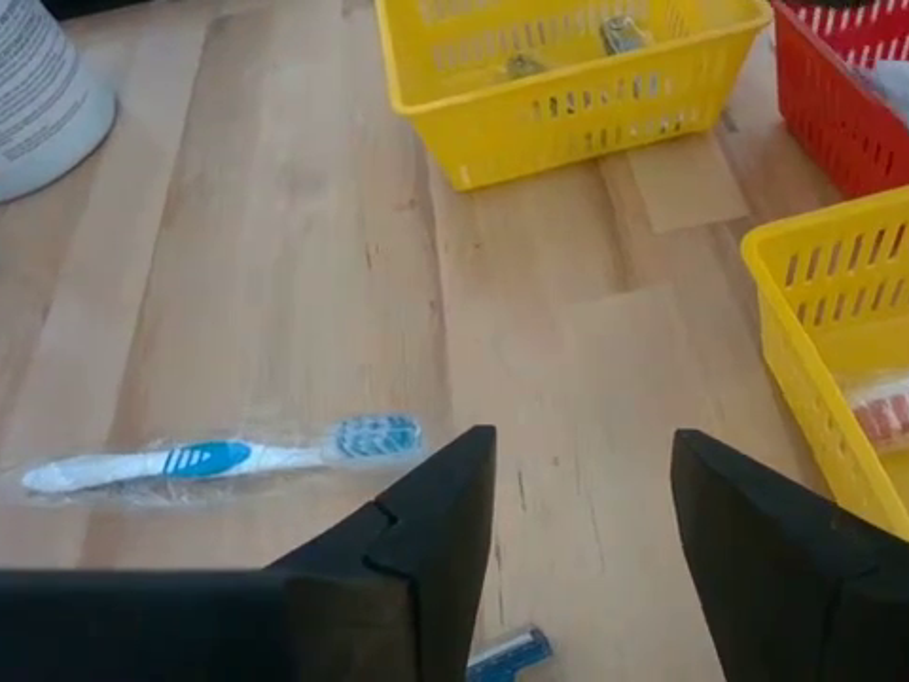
To reach the dark blue razor at column 504, row 652 in this image, which way should the blue toothbrush at column 203, row 457 go vertically?
a) down
b) up
Answer: a
Compared to the blue toothbrush at column 203, row 457, is the dark blue razor at column 504, row 652 more to the left or to the right in this photo?
a) right
b) left
Answer: a
hey, in this photo is the blue toothbrush at column 203, row 457 on the left or right side of the yellow basket at column 828, row 285?
a) left
b) right
Answer: a
To reach the blue toothbrush at column 203, row 457, which vertical direction in the picture must the yellow basket at column 828, row 285 travel?
a) down
b) up
Answer: a
